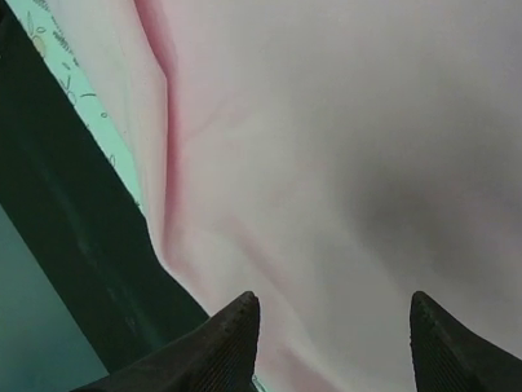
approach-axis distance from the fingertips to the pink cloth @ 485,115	3.9 cm
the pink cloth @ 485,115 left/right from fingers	right: 4.3 cm
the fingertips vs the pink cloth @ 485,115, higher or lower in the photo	lower
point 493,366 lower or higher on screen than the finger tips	lower
